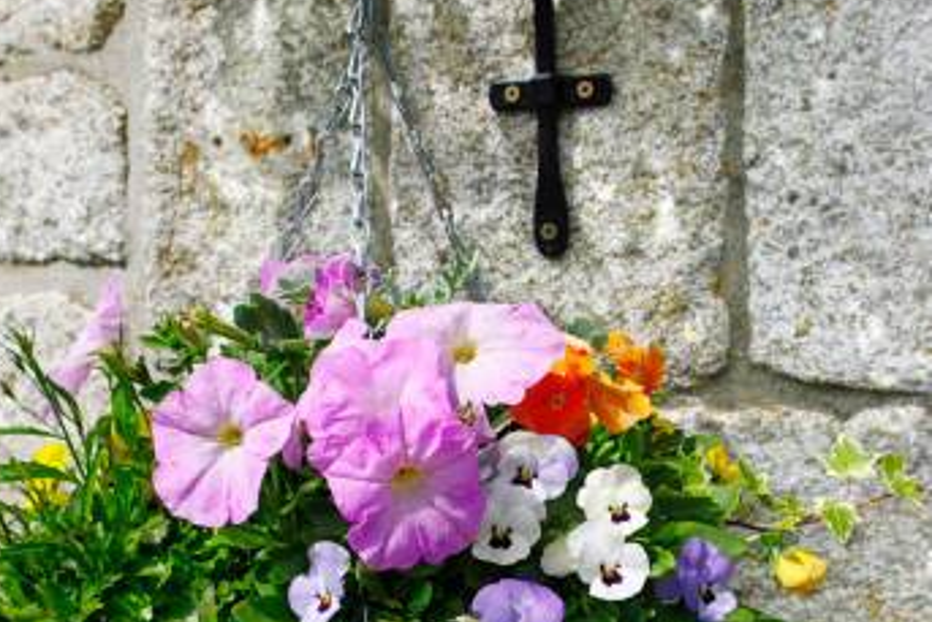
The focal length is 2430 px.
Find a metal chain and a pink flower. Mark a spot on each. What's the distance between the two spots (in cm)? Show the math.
Metal chain: at (357, 112), depth ≈ 179.8 cm
Pink flower: at (487, 346), depth ≈ 141.1 cm
Difference across the image ≈ 20.4 cm
Depth difference = 179.8 - 141.1 = 38.7 cm
Straight-line distance = √(difference across the image² + depth difference²) = √(20.4² + 38.7²) = 43.7 cm
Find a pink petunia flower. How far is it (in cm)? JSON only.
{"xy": [218, 444], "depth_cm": 143.4}
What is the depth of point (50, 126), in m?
2.048
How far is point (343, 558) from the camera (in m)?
1.405
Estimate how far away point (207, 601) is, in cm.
145.9
